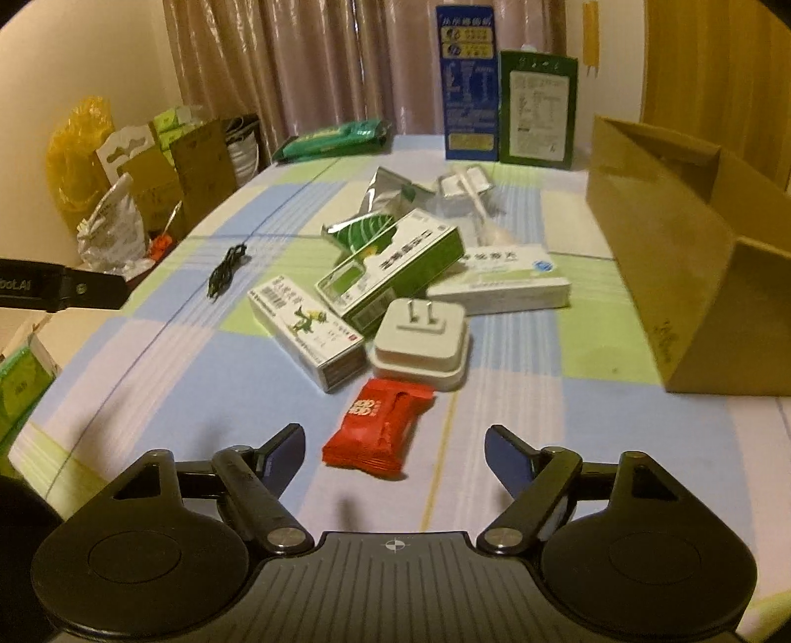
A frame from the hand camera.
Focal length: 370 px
Estimate depth: the open cardboard box. Tell me briefly. Approximately 178mm.
Not the length, the width: how wide is the red snack packet? Tell me briefly. Somewhere near 39mm.
Of the red snack packet and the white plug adapter, which one is farther from the camera? Tell me briefly. The white plug adapter.
